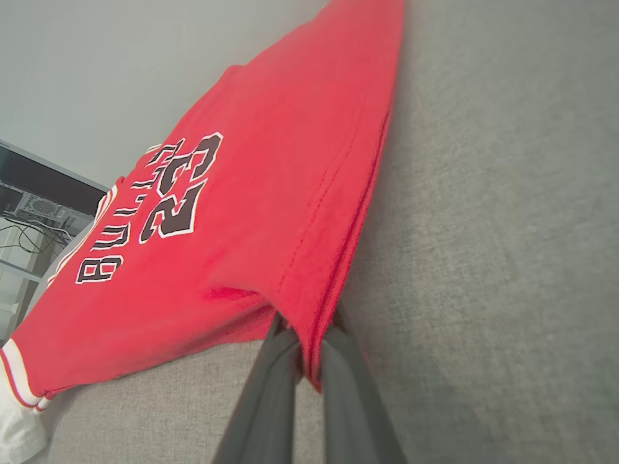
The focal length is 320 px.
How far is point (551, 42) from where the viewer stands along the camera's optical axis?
0.366 feet

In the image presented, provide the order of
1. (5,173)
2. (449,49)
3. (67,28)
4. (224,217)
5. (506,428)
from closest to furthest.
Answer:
(506,428), (449,49), (224,217), (67,28), (5,173)

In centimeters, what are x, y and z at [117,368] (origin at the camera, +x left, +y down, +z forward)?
(11.9, 8.4, 18.8)

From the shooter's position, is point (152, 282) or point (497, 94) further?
point (152, 282)

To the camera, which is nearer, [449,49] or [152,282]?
[449,49]

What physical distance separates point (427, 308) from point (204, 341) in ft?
0.358

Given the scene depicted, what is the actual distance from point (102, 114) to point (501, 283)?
0.782m

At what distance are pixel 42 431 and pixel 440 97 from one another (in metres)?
0.356

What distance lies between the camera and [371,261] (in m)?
0.118

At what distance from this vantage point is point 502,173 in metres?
0.102

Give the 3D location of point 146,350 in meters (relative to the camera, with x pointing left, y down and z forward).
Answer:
(0.092, 0.067, 0.173)

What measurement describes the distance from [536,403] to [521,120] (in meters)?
0.085

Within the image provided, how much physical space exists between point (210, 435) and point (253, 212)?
0.102m

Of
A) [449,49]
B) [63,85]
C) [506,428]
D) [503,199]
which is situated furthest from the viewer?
[63,85]

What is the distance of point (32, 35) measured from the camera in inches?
20.86

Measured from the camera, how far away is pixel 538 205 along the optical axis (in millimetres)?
91

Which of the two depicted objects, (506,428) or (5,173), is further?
(5,173)

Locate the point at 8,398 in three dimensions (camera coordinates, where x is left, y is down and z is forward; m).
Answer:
(0.228, 0.125, 0.220)

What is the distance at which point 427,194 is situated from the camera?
115 millimetres

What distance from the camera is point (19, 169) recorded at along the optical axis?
4.090ft

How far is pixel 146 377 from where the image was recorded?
0.181 metres

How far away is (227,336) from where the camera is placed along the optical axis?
145 millimetres

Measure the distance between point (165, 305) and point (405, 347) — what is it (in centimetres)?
13.4
